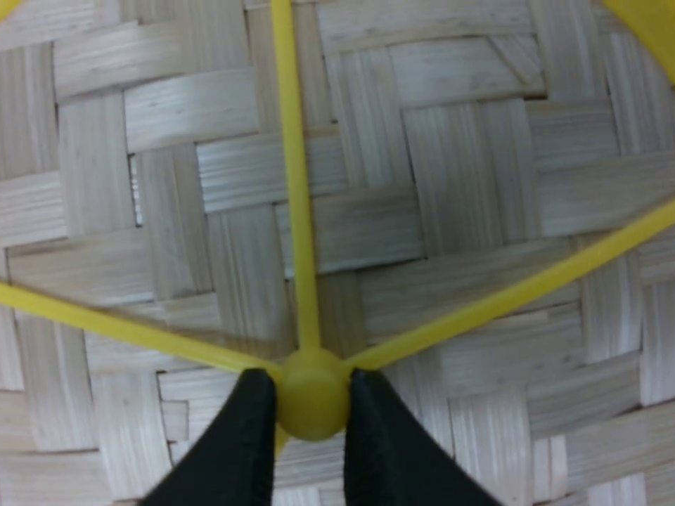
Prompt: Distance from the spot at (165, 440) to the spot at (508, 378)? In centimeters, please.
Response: about 6.9 cm

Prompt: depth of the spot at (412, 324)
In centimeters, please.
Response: about 12.8 cm

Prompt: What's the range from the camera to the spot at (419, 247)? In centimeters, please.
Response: about 12.6 cm

